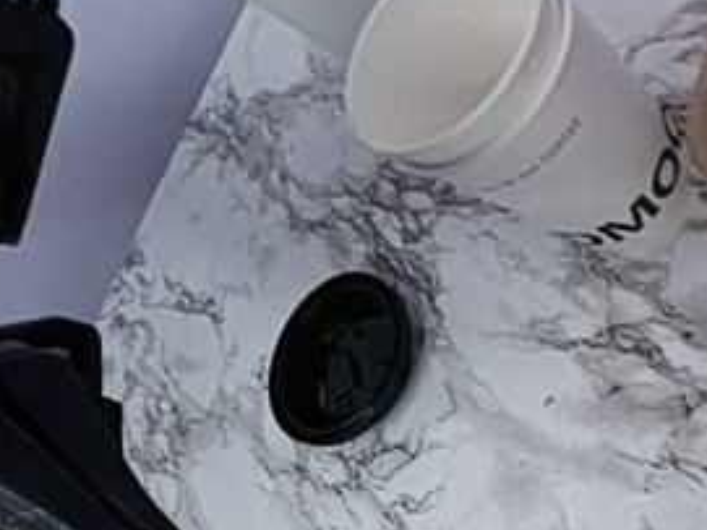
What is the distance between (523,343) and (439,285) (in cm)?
6.5

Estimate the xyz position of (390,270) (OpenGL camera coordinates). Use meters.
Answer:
(0.019, -0.003, -0.473)

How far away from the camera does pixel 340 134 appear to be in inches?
21.86

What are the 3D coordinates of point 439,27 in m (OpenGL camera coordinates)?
(0.030, 0.081, -0.301)

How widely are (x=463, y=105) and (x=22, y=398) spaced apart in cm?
16.8

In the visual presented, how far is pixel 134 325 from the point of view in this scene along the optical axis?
2.198 feet

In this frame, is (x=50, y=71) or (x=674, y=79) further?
(x=674, y=79)

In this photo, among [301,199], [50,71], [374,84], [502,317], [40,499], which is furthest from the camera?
[301,199]

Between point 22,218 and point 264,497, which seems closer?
point 22,218

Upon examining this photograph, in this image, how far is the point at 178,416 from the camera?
22.53 inches

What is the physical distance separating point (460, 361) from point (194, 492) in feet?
0.679

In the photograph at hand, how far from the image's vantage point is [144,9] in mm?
721

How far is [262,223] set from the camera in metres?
0.584

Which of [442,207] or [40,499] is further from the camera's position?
[442,207]

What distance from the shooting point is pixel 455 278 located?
434 mm

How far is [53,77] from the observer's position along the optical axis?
16.3cm

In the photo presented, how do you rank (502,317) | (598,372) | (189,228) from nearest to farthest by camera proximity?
(598,372) → (502,317) → (189,228)

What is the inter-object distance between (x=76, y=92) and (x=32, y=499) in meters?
0.622

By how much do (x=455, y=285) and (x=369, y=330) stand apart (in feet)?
0.181

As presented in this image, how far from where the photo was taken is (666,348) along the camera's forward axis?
0.333 metres

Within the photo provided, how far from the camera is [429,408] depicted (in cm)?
41.4

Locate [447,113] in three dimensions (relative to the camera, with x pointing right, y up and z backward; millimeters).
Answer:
(30, 47, -280)

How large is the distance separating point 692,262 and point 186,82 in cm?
52.1
